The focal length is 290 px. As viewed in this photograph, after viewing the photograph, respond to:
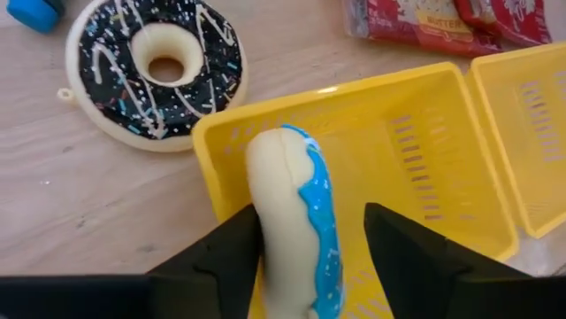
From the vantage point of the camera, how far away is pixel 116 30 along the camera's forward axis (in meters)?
0.129

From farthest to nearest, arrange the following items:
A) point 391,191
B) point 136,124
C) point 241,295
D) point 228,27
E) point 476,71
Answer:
point 391,191
point 476,71
point 228,27
point 136,124
point 241,295

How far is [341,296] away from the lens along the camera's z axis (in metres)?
0.096

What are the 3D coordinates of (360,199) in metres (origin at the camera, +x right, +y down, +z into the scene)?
(0.050, 0.025, 0.192)

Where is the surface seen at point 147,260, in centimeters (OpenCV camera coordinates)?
(-7.1, 5.0, 14.6)

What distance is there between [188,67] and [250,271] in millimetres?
109

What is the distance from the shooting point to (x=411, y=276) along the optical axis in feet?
0.244

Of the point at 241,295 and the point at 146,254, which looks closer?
the point at 241,295

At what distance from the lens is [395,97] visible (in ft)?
0.539

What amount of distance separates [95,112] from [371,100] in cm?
13.4

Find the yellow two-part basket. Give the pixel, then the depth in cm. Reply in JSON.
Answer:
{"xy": [424, 151], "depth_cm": 18.6}

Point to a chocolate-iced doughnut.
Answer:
(156, 75)

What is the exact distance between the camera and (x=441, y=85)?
16.0 centimetres

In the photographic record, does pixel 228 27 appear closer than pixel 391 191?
Yes

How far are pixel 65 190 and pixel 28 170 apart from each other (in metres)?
0.018

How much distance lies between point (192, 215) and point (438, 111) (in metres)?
0.153

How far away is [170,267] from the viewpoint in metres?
0.061

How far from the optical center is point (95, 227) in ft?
0.458

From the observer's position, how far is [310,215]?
0.085 metres
